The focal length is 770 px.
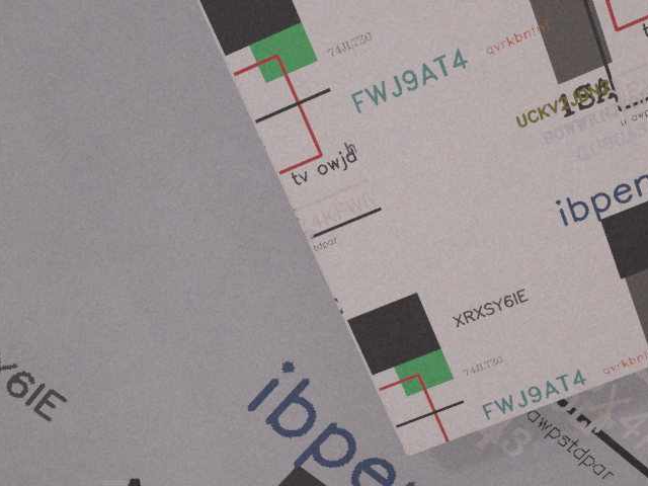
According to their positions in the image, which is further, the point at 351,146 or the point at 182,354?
the point at 182,354

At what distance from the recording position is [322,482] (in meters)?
0.305

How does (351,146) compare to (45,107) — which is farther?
(45,107)

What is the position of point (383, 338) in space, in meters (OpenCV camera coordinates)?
(0.019, 0.031, 0.252)

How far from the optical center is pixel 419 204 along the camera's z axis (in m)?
0.239

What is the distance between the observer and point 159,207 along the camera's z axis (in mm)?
275

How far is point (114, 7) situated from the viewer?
0.256 m

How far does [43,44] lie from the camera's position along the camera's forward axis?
0.855 feet

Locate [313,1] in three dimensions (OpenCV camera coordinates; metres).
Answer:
(-0.003, -0.070, 0.223)

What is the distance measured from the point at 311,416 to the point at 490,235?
0.106 metres

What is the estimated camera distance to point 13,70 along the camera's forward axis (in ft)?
0.865

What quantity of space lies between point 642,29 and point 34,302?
22.6 centimetres

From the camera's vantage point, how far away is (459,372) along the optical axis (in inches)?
10.03

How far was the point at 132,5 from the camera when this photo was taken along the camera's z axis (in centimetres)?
25.6

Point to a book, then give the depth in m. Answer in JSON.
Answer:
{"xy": [521, 184], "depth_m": 0.236}

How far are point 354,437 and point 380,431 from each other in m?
0.010

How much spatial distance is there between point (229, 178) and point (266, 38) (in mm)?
61
